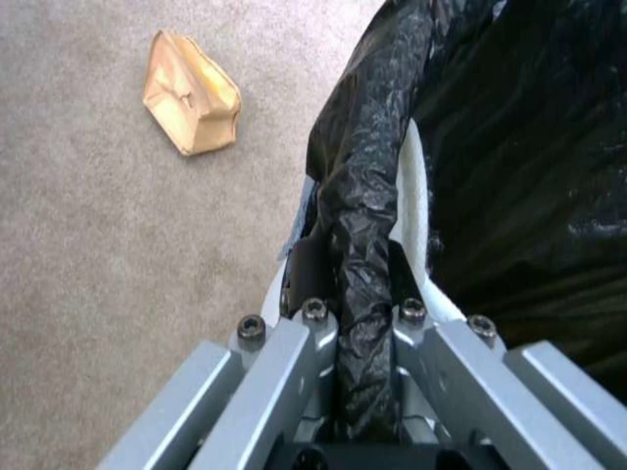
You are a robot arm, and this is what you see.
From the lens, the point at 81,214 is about 42.6 cm away.
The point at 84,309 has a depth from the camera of 38.9 cm.
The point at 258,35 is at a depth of 71.8 cm.
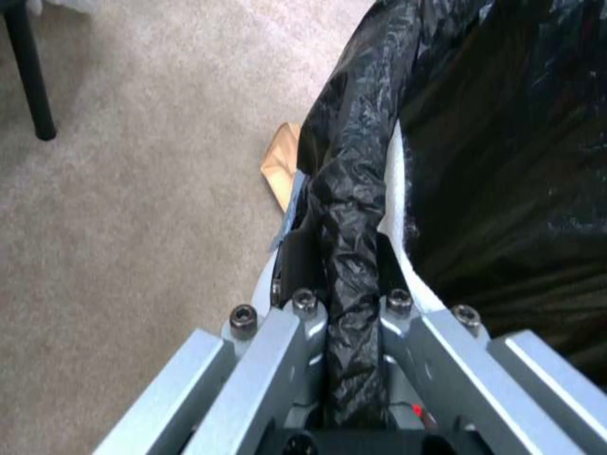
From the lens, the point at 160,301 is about 46.7 cm away.
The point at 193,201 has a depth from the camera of 55.6 cm.
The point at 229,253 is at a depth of 54.7 cm.
